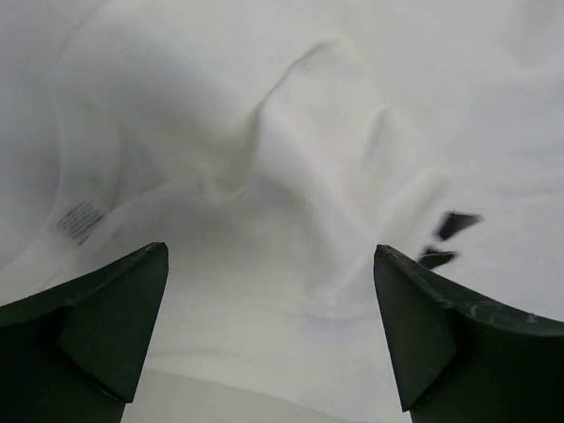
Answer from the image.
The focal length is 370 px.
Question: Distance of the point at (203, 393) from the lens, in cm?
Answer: 29.3

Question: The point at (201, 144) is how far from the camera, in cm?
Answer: 20.7

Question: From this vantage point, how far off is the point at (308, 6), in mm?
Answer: 187

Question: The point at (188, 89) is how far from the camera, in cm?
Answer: 19.3

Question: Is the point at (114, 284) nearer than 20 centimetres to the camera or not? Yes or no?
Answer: yes

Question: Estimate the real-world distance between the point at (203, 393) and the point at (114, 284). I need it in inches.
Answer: 8.9

